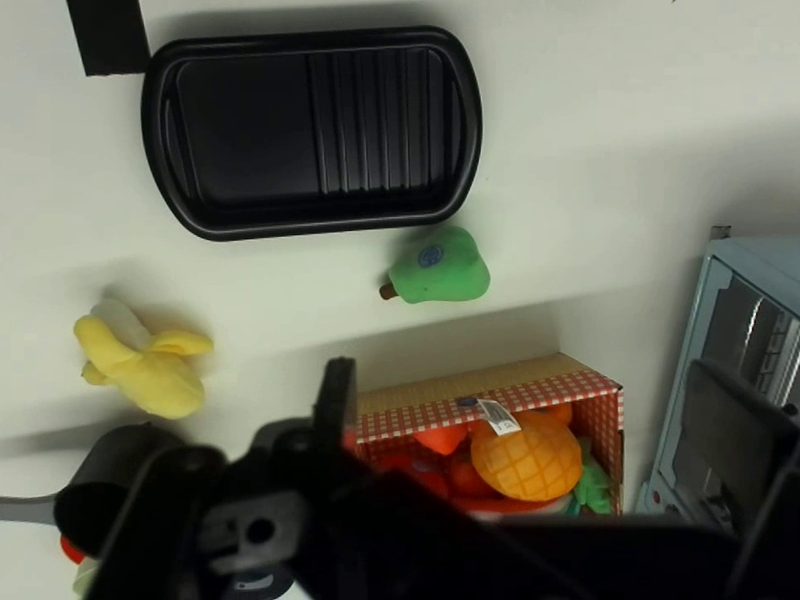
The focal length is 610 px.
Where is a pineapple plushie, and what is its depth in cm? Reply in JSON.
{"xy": [525, 461], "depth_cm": 50.8}
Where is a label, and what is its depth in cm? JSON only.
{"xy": [499, 417], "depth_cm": 50.6}
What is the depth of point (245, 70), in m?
0.457
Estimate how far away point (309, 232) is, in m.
0.511
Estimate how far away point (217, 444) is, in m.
0.626
